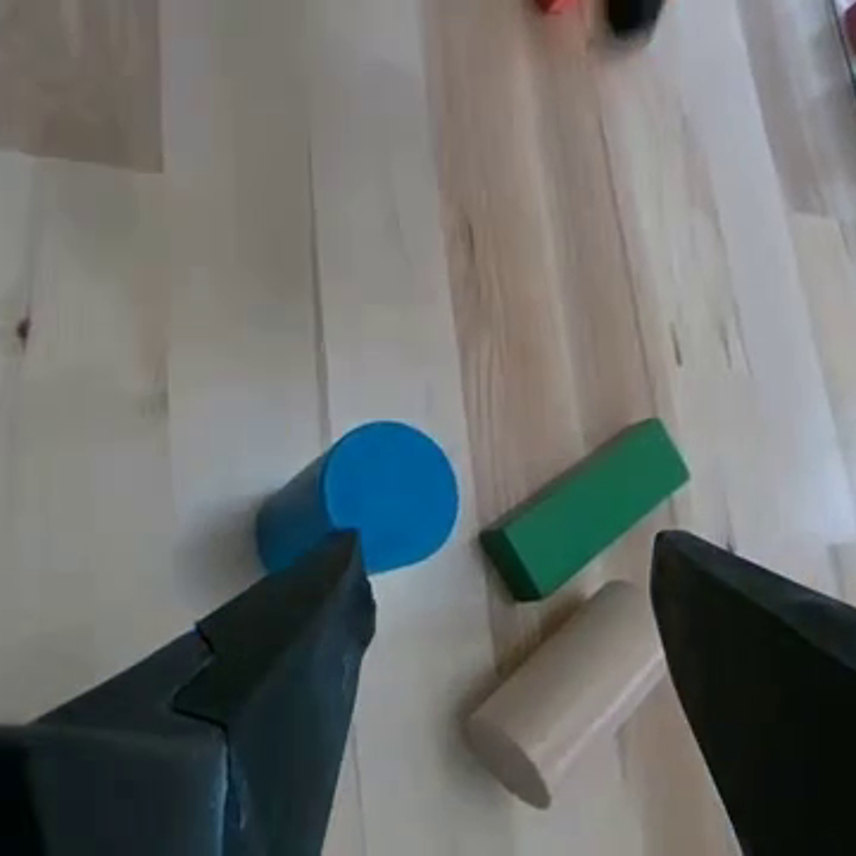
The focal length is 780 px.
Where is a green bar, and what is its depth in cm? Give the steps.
Location: (583, 505)
Endpoints: (561, 474), (612, 543)
Apparent span = sqrt((612 - 561)^2 + (543 - 474)^2) = 86 px
Actual span ≈ 2.6 cm
Depth = focal length * actual span / apparent span = 780 * 2.6 / 86 = 23.6 cm
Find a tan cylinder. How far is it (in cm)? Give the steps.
Location: (564, 690)
Endpoints: (535, 648), (616, 729)
Apparent span = sqrt((616 - 535)^2 + (729 - 648)^2) = 115 px
Actual span ≈ 2.9 cm
Depth = focal length * actual span / apparent span = 780 * 2.9 / 115 = 19.7 cm
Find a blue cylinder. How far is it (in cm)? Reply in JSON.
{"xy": [367, 505], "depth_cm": 15.0}
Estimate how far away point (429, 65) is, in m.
0.270
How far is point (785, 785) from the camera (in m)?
0.077
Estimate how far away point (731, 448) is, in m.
0.288
